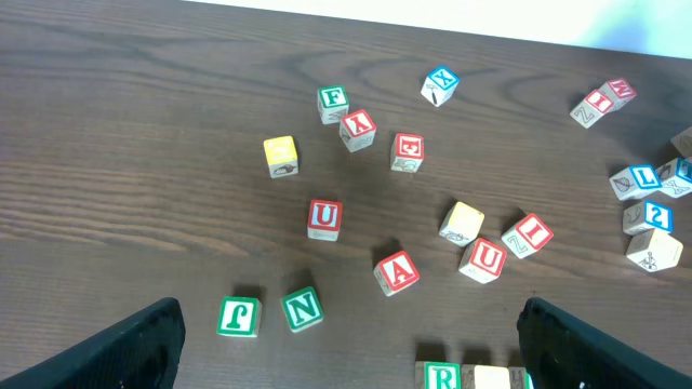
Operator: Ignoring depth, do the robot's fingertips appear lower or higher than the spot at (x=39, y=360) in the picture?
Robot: Higher.
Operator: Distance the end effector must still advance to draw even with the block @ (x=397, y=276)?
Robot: 182 millimeters.
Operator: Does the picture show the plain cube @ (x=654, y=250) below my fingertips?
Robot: No.
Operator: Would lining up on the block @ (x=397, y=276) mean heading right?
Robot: Yes.
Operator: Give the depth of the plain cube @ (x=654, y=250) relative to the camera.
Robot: 354 millimeters.
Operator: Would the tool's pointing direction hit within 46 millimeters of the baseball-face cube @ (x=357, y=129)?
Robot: Yes.
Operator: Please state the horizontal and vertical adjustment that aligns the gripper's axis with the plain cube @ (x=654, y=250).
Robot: Right 312 millimeters, then down 134 millimeters.
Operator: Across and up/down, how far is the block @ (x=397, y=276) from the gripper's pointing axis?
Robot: Right 44 millimeters, then down 133 millimeters.
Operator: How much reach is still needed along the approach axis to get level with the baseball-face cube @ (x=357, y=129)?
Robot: 302 millimeters.
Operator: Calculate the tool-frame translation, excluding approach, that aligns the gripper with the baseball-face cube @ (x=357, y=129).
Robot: Right 9 millimeters, then down 31 millimeters.
